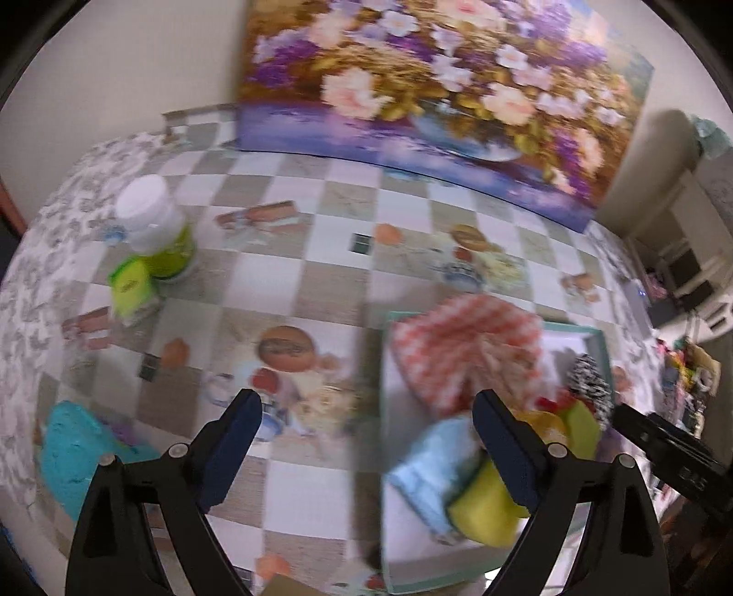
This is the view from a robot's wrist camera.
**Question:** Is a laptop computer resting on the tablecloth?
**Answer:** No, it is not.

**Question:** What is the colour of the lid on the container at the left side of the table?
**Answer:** White.

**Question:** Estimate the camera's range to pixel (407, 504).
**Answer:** The camera is 18.5 cm from pixel (407, 504).

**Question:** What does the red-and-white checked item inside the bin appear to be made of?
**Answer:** Fabric.

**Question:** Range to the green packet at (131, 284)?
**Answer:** About 19.9 cm.

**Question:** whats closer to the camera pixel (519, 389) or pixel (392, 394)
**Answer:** Pixel (519, 389).

